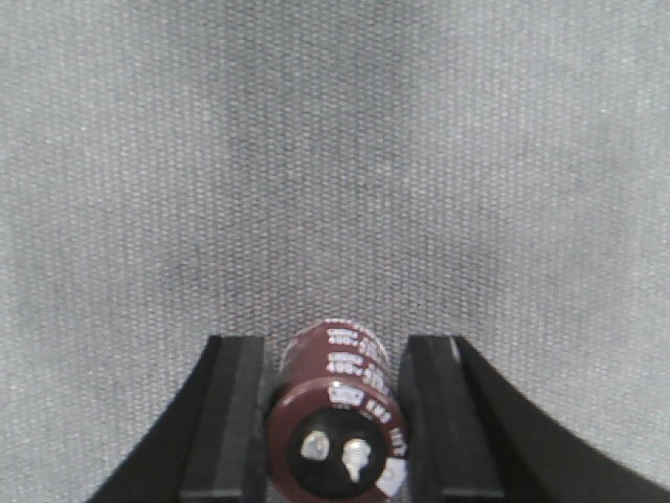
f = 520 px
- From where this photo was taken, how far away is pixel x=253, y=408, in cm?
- 8.7 centimetres
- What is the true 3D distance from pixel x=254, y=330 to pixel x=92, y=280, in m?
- 0.043 metres
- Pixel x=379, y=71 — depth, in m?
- 0.128 metres
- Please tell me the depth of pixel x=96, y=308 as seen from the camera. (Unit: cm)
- 13.4 centimetres
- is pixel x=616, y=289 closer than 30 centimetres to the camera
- yes
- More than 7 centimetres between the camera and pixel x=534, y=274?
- yes
